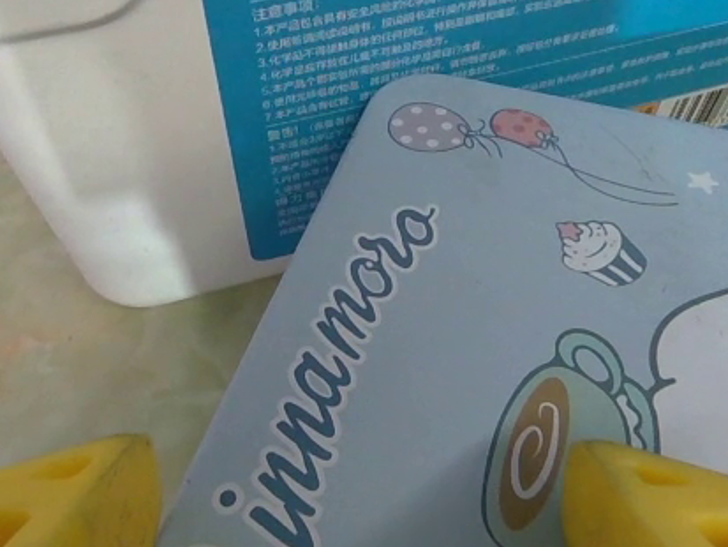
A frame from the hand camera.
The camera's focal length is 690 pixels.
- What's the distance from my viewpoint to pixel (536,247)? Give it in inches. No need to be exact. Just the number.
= 5
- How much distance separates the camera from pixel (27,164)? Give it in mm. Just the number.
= 146
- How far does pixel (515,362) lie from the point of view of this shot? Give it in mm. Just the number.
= 112
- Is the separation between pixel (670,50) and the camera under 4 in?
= no
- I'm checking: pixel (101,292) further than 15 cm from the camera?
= yes
